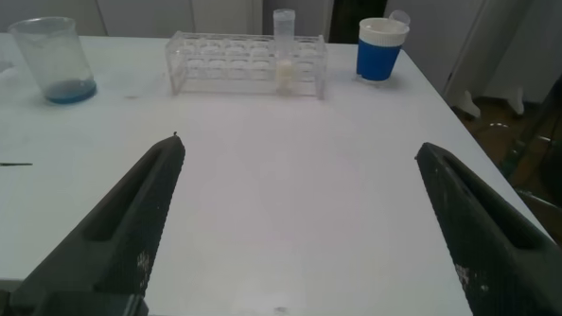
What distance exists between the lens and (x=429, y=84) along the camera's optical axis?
539 millimetres

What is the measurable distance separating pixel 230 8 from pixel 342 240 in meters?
1.08

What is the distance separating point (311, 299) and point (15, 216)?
297 millimetres

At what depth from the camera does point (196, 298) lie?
0.24 m

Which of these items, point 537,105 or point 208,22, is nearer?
point 208,22

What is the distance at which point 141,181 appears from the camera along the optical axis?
0.308 ft

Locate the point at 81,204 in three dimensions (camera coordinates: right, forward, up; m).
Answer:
(-0.204, 0.308, -0.048)

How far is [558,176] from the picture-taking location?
128.9 centimetres

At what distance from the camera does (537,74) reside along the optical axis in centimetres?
176.3

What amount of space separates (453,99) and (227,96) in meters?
1.64

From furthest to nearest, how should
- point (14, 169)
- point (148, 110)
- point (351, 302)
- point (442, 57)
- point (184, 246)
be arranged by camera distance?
point (442, 57), point (148, 110), point (14, 169), point (184, 246), point (351, 302)

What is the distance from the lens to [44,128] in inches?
15.96

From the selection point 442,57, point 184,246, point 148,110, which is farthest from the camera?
point 442,57

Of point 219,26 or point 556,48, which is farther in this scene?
point 556,48

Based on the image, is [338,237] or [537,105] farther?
[537,105]

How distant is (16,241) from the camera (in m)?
0.27

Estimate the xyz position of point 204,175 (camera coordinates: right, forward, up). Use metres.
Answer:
(-0.086, 0.346, -0.020)

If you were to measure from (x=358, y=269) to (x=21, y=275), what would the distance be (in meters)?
0.28

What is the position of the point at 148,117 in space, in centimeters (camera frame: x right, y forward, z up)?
(-18.8, 43.1, 5.7)

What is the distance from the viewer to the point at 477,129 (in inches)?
65.61

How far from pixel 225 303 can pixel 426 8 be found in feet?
5.28

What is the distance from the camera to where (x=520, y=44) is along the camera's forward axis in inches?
66.48

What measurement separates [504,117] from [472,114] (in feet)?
0.66
